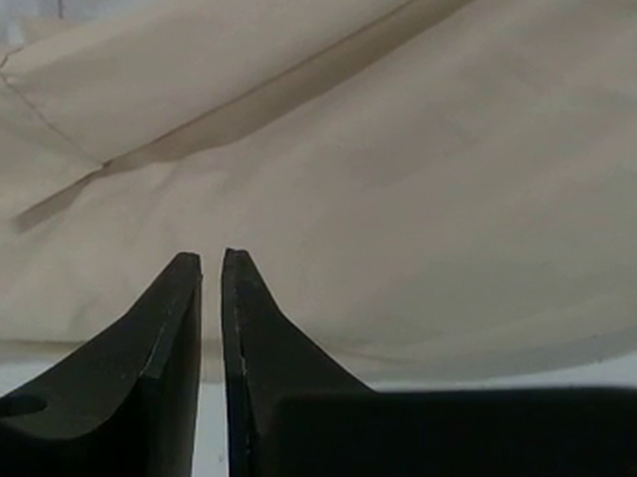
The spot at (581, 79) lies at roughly 254 millimetres from the camera.
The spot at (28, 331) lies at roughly 347 millimetres from the camera.
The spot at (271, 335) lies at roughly 99 millimetres from the camera.
